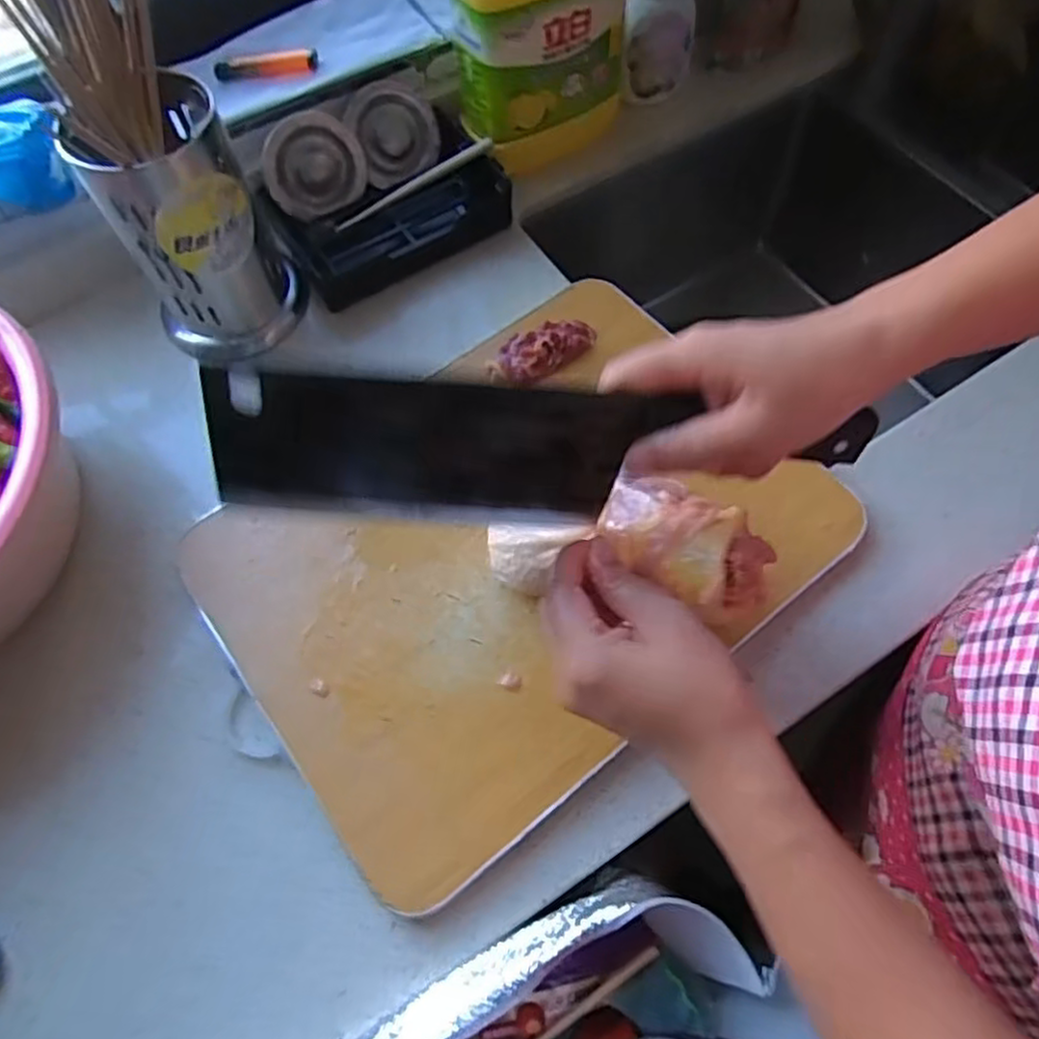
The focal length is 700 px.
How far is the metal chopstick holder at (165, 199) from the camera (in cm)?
51.4
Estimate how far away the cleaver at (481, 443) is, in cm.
32.4
